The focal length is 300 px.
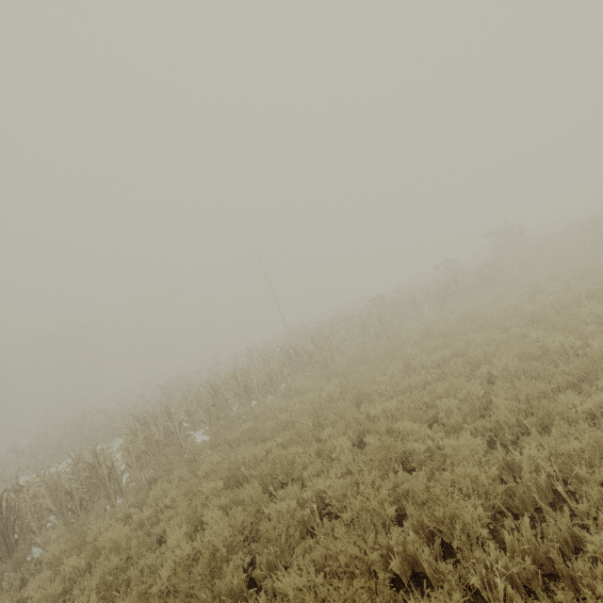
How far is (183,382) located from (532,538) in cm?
2084

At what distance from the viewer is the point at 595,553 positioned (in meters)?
2.81

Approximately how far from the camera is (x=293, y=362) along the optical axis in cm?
1496

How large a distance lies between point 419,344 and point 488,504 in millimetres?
7315

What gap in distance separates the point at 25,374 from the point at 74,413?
1185 inches

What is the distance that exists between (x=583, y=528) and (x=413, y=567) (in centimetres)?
183

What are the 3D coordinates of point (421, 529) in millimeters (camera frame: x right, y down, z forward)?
(1462, 2770, 3670)

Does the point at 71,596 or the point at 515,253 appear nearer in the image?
the point at 71,596

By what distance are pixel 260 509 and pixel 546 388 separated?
552 cm

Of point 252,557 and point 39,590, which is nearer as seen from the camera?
point 252,557

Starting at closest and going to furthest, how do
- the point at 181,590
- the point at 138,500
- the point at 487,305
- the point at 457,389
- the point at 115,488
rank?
1. the point at 181,590
2. the point at 457,389
3. the point at 138,500
4. the point at 115,488
5. the point at 487,305

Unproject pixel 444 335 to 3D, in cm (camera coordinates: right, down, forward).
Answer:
(569, 137, 1202)

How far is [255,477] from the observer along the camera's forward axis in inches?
242

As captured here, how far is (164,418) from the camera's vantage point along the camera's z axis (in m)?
10.6

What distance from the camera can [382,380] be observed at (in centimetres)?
868

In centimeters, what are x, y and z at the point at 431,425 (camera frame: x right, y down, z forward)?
(269, 257, 625)

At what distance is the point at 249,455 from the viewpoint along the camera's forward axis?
7.07m

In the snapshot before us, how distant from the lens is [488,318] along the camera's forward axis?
34.9ft

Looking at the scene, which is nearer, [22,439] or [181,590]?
[181,590]

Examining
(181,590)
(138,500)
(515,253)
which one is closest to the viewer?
(181,590)

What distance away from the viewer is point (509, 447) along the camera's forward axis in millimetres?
4703

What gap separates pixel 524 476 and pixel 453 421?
195 cm

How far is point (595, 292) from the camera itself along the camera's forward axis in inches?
343
